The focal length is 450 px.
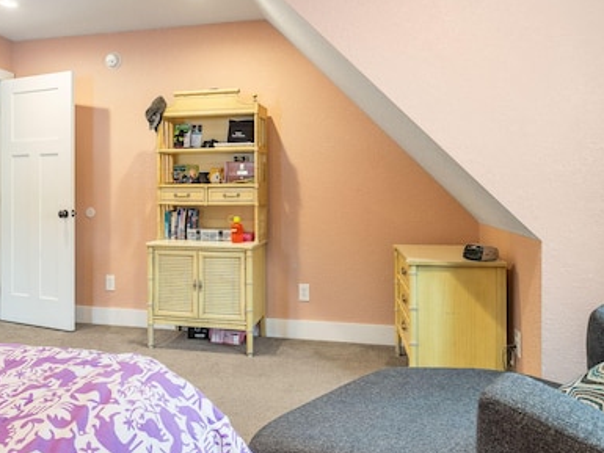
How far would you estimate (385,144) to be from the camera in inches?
129

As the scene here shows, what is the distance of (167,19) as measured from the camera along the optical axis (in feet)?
10.6

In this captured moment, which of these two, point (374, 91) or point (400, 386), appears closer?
point (400, 386)

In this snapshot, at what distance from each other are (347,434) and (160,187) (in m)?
2.35

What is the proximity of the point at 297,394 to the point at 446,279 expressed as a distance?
99 centimetres

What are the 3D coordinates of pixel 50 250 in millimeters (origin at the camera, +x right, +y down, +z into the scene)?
(-1962, 182, 3391)

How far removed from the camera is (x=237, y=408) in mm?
2310

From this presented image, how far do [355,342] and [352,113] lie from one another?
165 cm

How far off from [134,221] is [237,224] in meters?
0.96

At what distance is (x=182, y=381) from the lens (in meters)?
1.09

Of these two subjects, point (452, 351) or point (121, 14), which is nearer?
point (452, 351)

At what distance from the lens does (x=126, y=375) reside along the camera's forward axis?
3.31ft

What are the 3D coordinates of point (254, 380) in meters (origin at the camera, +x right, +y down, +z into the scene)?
(-0.28, 0.88, 2.67)

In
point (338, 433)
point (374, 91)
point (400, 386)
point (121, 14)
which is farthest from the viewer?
point (121, 14)

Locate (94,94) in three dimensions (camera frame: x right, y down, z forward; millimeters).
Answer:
(-1702, -1081, 3515)

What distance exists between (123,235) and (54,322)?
32.6 inches

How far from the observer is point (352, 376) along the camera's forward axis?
2782 mm

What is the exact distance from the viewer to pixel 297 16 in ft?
6.88

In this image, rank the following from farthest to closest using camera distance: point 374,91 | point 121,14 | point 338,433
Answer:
1. point 121,14
2. point 374,91
3. point 338,433

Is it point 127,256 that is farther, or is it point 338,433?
point 127,256

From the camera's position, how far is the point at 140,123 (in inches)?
137

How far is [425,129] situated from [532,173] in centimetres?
45

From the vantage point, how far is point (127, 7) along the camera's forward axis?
9.74 feet
